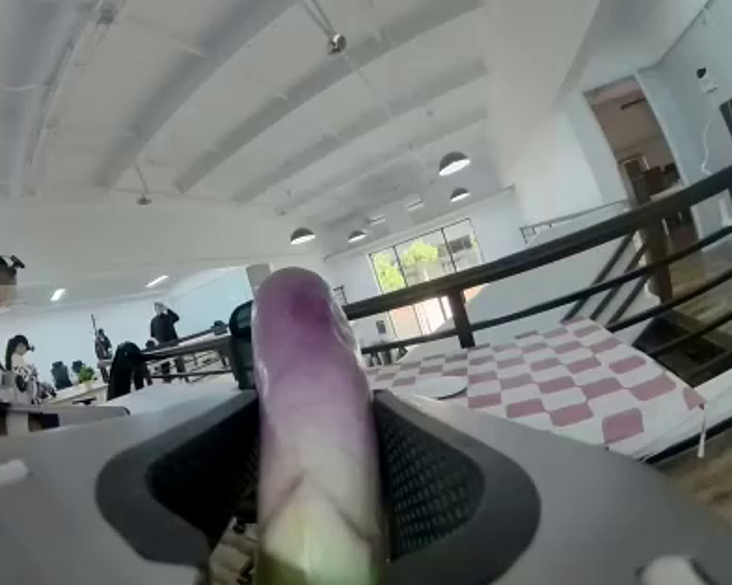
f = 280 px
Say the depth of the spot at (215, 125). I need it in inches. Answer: About 127.5 in from the camera.
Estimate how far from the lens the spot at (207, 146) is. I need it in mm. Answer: It's 3608 mm away.
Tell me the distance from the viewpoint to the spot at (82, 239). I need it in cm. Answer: About 312.3 cm from the camera.
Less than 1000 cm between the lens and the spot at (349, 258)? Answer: yes
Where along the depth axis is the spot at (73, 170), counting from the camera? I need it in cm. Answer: Depth: 246.3 cm.
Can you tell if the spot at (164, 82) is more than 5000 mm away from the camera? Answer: no
